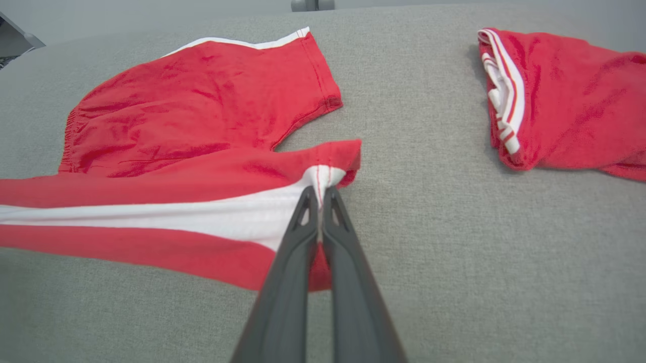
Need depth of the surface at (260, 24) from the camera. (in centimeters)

Approximately 37 centimetres

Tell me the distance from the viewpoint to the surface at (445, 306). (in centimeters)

Approximately 18 centimetres

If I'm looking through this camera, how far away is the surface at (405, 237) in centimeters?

Approximately 20 centimetres

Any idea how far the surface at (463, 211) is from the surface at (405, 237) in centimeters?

Approximately 5 centimetres

